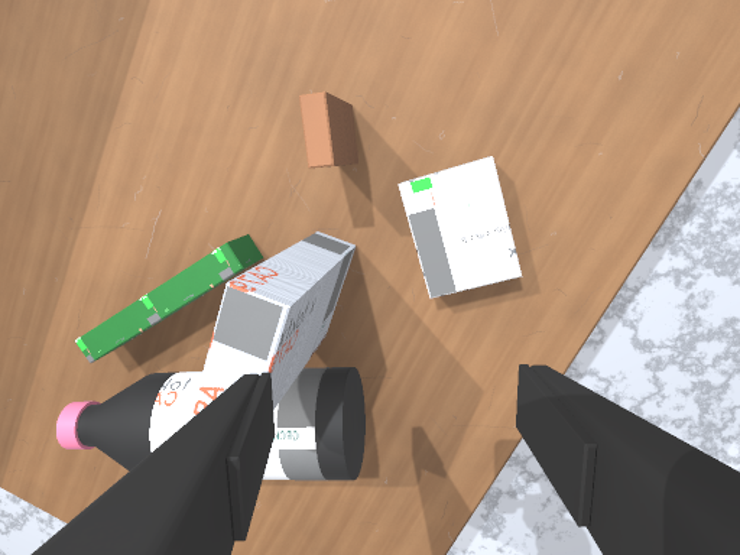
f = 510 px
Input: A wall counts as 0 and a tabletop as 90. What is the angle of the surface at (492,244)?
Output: 90 degrees.
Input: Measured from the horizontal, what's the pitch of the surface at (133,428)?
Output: 24 degrees.
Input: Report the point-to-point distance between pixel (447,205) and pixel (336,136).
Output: 70 millimetres.
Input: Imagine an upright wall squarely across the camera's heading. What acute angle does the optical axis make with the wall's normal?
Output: 74 degrees.
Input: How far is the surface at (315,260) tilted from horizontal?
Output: 90 degrees.
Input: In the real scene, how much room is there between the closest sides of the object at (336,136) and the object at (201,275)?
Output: 70 millimetres.
